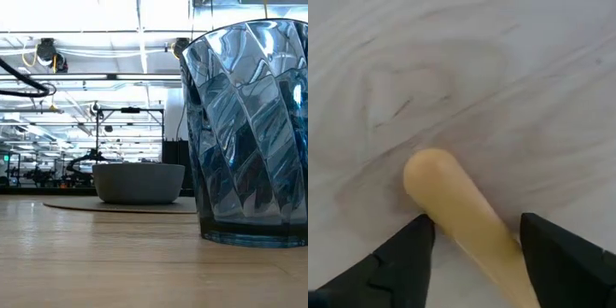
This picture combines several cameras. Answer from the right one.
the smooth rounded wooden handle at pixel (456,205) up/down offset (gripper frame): 1 centimetre up
